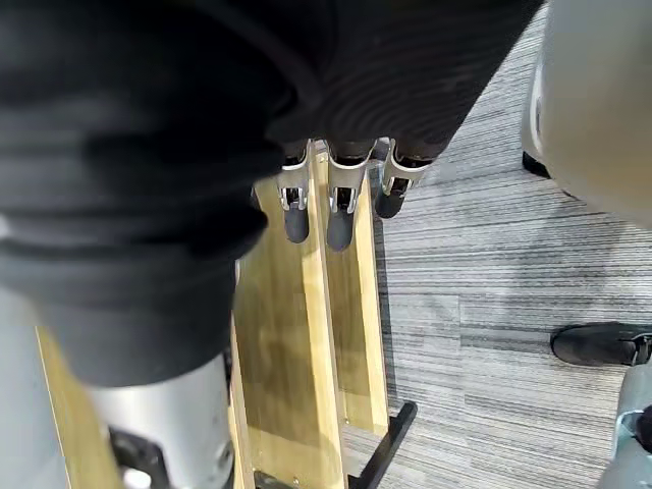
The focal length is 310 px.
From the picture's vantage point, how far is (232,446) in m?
0.063

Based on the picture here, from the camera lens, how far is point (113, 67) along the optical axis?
3.5 cm

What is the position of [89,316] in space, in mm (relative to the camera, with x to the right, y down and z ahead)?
(-33, 9, 44)

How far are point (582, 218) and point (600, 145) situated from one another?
1.342ft

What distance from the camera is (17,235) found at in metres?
0.040

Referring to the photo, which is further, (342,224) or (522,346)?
(522,346)

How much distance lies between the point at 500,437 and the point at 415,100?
69.2 cm

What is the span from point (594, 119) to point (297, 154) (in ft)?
0.483

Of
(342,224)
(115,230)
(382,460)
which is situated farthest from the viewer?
(382,460)

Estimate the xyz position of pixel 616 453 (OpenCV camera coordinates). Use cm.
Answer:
(31.4, 20.7, 31.0)

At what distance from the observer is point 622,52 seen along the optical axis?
0.402 feet

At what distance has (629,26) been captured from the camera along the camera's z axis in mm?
118

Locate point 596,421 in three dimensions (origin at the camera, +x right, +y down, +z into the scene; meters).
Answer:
(0.445, 0.263, 0.479)

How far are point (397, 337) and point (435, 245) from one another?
0.692 feet

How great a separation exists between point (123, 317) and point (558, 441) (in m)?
0.707

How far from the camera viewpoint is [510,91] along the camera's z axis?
1.611 feet

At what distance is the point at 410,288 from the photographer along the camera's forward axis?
62.0 cm

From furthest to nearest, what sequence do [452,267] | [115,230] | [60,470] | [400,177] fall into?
[452,267], [60,470], [400,177], [115,230]

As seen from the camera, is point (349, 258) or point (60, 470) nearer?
point (60, 470)

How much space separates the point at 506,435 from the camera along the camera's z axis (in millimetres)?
552

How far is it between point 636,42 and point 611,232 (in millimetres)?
453

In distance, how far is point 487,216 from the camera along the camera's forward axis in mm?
531

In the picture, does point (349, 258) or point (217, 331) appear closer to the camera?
point (217, 331)
